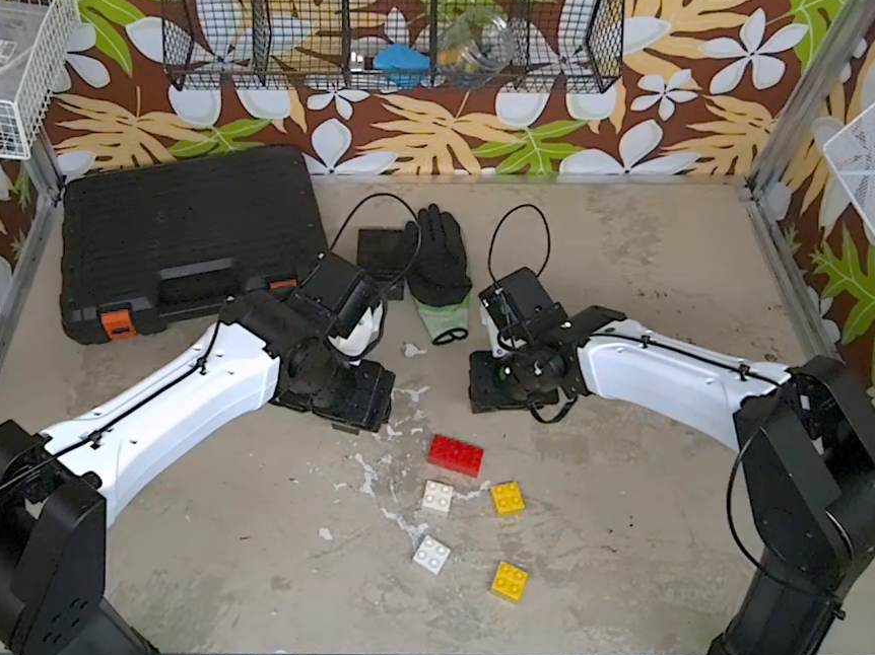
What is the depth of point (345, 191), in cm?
121.9
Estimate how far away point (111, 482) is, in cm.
45.7
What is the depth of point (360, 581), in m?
0.84
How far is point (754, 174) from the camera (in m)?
1.24
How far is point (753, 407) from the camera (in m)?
0.51
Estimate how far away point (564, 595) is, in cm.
83.0
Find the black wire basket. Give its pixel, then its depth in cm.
(277, 7), 98.8 cm
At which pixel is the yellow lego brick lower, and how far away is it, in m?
(512, 583), 0.820 m
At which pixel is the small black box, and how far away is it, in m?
(377, 253), 1.061 m
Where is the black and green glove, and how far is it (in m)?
(433, 236), 1.132 m
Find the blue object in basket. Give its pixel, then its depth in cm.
(401, 65), 95.5 cm
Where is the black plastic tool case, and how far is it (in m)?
(145, 246), 1.071 m
